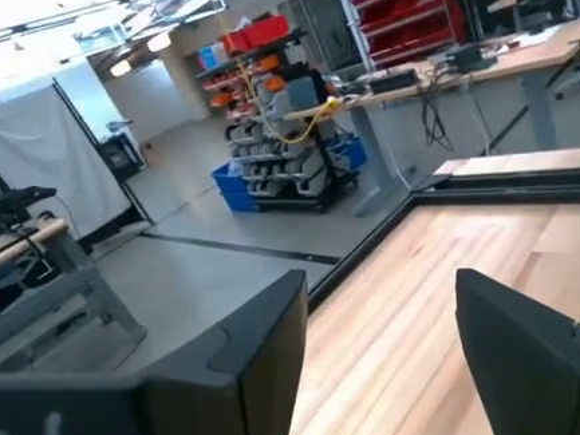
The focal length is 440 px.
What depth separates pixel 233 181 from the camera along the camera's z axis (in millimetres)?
4010

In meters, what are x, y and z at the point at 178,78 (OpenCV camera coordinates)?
(-1.333, -1.700, 5.485)

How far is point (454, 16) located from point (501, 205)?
4.554 metres

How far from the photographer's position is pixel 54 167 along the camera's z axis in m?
4.455

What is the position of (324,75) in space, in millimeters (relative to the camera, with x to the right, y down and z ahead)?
(241, -958, 2918)

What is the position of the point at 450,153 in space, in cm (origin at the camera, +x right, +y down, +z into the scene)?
(119.8, -47.9, 310.5)

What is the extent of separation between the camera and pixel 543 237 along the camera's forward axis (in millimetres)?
527

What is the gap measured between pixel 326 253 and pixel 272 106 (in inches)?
43.75

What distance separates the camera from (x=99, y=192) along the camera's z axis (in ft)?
15.453

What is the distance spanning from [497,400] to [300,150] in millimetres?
3243

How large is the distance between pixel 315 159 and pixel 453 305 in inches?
114.36

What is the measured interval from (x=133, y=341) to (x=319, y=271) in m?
1.247

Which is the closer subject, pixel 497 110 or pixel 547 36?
pixel 547 36

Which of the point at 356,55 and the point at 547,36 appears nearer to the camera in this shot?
the point at 547,36

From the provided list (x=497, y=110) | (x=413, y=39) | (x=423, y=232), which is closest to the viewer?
(x=423, y=232)

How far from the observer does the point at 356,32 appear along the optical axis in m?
5.092

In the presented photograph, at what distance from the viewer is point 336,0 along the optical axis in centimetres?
504.5

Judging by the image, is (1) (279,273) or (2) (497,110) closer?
(1) (279,273)

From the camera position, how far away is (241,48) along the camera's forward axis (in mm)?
2997

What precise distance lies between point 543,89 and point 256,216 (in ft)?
8.402

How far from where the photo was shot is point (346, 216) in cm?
312.2

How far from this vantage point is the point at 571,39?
64.21 inches

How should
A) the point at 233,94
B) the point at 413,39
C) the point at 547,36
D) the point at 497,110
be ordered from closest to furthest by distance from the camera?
1. the point at 547,36
2. the point at 497,110
3. the point at 233,94
4. the point at 413,39
